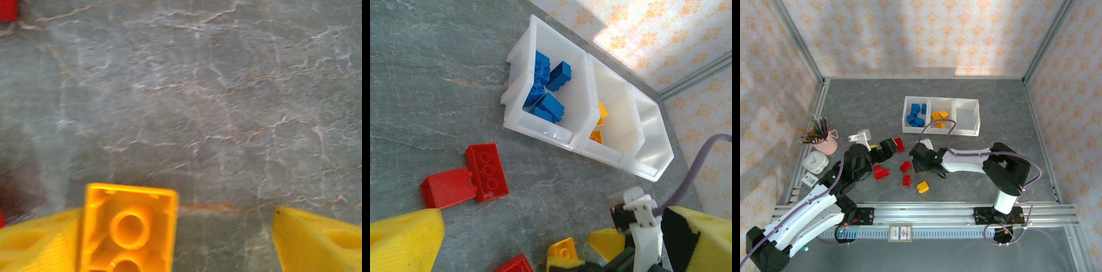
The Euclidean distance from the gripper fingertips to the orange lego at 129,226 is 23 mm.
